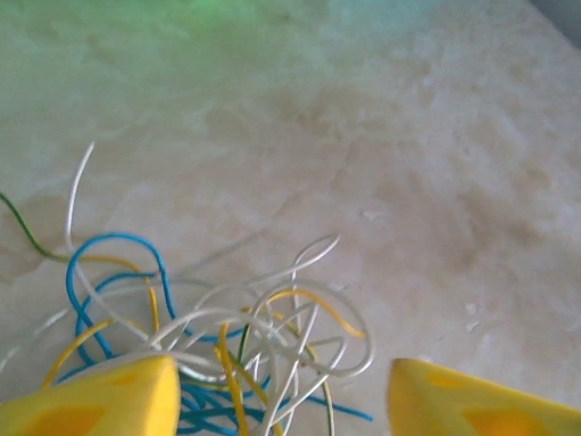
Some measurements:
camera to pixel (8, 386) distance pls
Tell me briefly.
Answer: From where the picture was taken, pixel (8, 386) is about 137 millimeters away.
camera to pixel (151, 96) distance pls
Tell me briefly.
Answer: From where the picture was taken, pixel (151, 96) is about 218 millimeters away.
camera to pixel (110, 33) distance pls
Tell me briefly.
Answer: From where the picture was taken, pixel (110, 33) is about 228 millimeters away.
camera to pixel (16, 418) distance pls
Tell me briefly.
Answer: From where the picture was taken, pixel (16, 418) is about 65 millimeters away.
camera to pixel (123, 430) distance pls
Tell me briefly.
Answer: From where the picture was taken, pixel (123, 430) is about 64 millimeters away.
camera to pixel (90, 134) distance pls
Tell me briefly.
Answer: From where the picture was taken, pixel (90, 134) is about 193 millimeters away.
